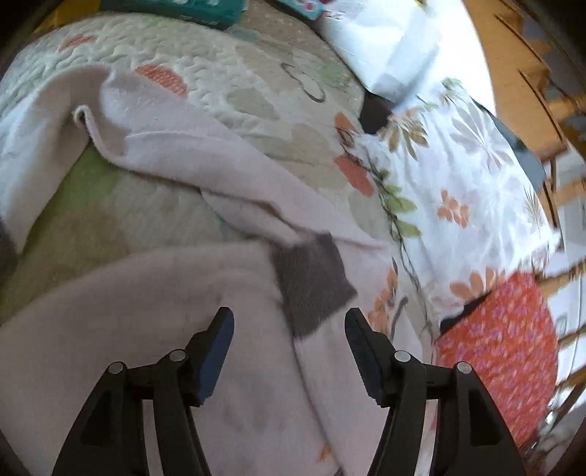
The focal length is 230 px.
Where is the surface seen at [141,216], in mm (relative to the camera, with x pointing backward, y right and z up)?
(-109, -86, 21)

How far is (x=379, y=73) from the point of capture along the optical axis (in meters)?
0.396

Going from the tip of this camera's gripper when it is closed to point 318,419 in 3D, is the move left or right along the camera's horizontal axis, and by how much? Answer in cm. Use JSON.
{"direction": "right", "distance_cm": 2.3}

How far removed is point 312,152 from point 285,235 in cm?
15.2

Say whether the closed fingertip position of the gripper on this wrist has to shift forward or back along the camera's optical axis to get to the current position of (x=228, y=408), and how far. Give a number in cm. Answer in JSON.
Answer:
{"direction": "back", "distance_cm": 2.1}

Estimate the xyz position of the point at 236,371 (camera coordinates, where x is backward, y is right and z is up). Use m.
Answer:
(-0.124, -0.033, -0.075)

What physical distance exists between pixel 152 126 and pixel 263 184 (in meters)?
0.095

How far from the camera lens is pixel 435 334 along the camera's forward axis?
1.255 ft

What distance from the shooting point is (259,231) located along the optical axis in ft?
0.553

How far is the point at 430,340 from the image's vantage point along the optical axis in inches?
14.36

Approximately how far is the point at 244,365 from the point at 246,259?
0.240ft

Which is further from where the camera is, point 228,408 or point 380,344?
point 228,408

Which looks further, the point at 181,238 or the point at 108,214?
the point at 181,238

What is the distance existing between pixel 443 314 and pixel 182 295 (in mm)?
498

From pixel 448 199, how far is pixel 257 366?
15.91 inches

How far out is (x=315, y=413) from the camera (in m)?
0.151

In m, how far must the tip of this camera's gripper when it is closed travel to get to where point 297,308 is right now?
0.039

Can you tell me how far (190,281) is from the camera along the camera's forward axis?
123 millimetres

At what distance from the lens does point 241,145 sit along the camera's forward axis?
0.539 feet

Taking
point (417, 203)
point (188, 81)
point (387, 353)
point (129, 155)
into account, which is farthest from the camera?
point (417, 203)

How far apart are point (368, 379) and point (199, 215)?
0.447 feet

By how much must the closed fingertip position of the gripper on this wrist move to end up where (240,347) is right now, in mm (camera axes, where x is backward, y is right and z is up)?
(-3, -32, -25)

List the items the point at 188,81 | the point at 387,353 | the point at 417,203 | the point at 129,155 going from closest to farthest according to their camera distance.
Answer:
1. the point at 387,353
2. the point at 129,155
3. the point at 188,81
4. the point at 417,203

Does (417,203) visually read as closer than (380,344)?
No

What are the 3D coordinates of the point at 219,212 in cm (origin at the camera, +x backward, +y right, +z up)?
(-15.4, -5.0, 2.9)

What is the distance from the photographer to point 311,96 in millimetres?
323

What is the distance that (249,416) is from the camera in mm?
114
